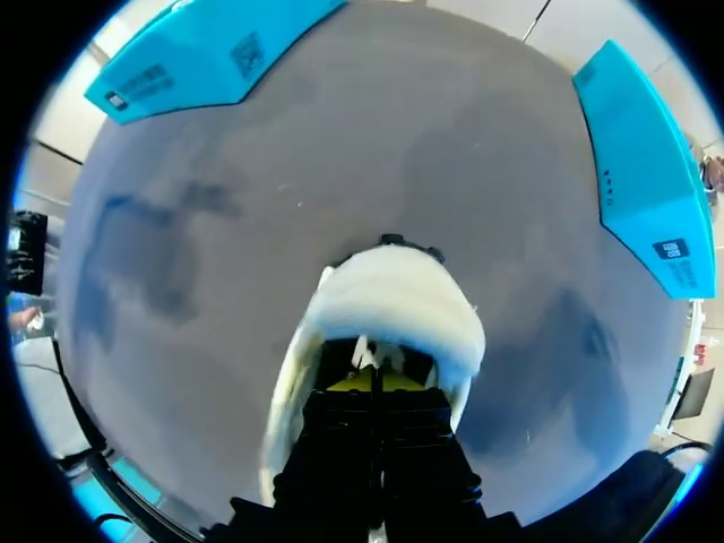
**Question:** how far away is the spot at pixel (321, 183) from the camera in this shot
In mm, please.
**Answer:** 164 millimetres

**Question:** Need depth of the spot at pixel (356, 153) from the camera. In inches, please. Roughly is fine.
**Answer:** 7 inches

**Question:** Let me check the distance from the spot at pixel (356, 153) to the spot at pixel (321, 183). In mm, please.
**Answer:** 37 millimetres

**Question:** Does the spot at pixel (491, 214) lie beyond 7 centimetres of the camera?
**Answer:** yes

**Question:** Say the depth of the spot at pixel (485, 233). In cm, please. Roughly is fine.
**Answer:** 17 centimetres

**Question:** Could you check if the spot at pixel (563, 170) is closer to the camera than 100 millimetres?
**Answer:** no

